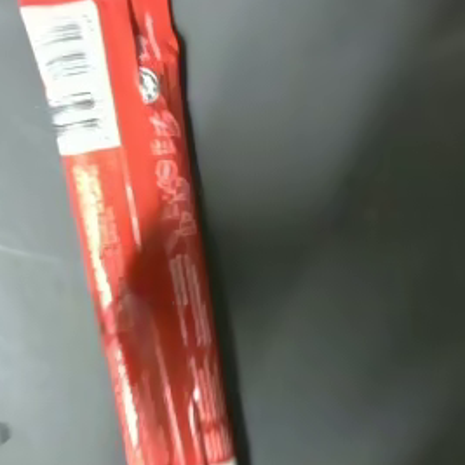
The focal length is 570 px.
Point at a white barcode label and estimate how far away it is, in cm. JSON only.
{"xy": [63, 26], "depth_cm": 12.8}
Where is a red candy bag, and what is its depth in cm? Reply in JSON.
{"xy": [101, 37], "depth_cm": 12.8}
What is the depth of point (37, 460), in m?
0.148
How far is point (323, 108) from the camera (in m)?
0.139
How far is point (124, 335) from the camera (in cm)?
13.7
